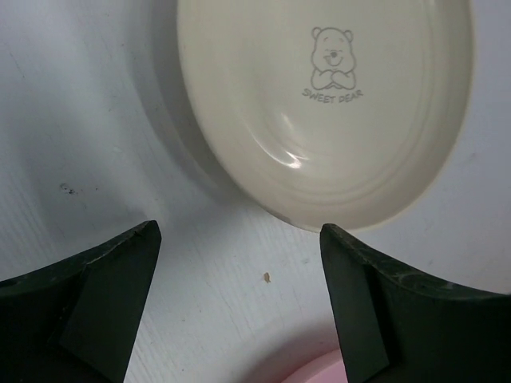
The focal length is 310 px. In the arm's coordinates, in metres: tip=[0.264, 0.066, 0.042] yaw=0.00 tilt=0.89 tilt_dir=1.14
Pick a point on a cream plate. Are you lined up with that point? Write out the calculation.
Cream plate: at (329, 103)
Where the gripper would land if lowered straight down: (216, 219)
Error right in the image ≈ 0.071 m
Error up in the image ≈ 0.069 m
Image right, in the arm's axes = (cos(yaw), sin(yaw)) = (cos(0.00), sin(0.00)) = (1.000, 0.000)
Image up, in the arm's axes = (-sin(yaw), cos(yaw)) = (0.000, 1.000)
Move = error right * image right + error up * image up = 0.071 * (1.000, 0.000) + 0.069 * (0.000, 1.000) = (0.071, 0.069) m
Goal = tip + move = (0.264, 0.066) + (0.071, 0.069) = (0.335, 0.135) m
Distance to move = sqrt(0.071^2 + 0.069^2) = 0.099 m
Lined up (within 0.02 m)? 0.099 >= 0.02, so no
